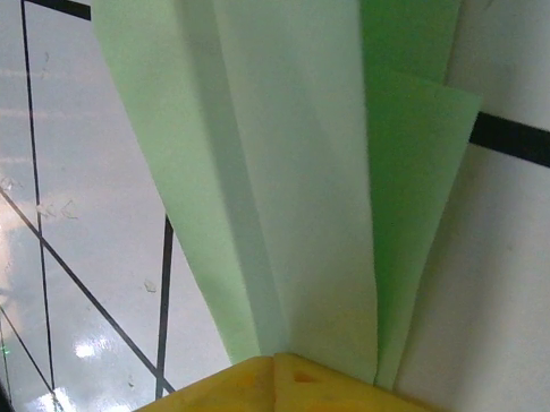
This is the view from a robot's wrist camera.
Input: Please verify whether the lens is less than 5 inches from pixel (277, 371).
Output: Yes
Input: Which one is more in the foreground, pixel (213, 223) or pixel (446, 257)?
Output: Pretty sure it's pixel (446, 257).
Input: distance camera pixel (525, 168)
I need it in inches. Round it.
Output: The camera is 2 inches from pixel (525, 168).
